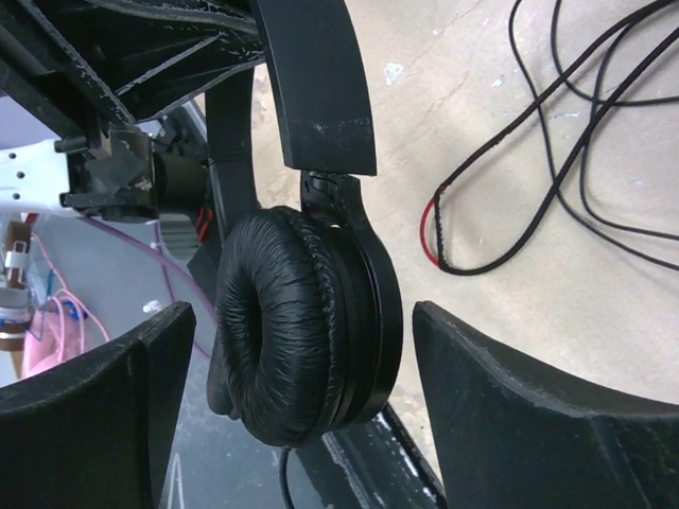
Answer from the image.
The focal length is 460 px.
How far apart are the fingertips and the black headphones at (307, 352) (mm)? Number only.
38

